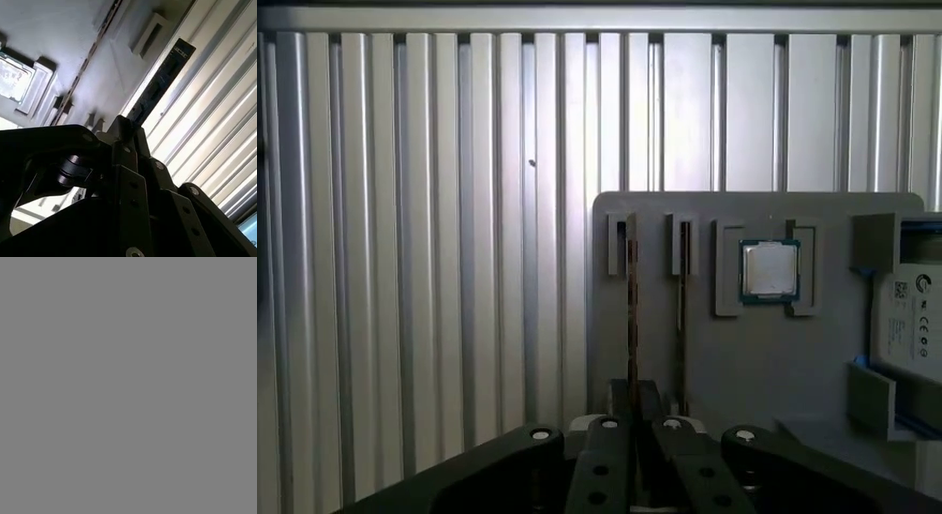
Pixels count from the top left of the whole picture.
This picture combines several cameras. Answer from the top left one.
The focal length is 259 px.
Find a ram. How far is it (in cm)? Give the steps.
Position in the image: (161, 86)
Edges: (133, 124), (187, 43)
Apparent size = sqrt((187 - 133)**2 + (124 - 43)**2) = 97 px
True size ~ 5.1 cm
Distance from the camera = focal length * true size / apparent size = 259 * 5.1 / 97 = 13.6 cm
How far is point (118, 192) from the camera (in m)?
0.083
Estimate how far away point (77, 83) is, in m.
0.241
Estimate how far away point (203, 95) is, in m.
0.256
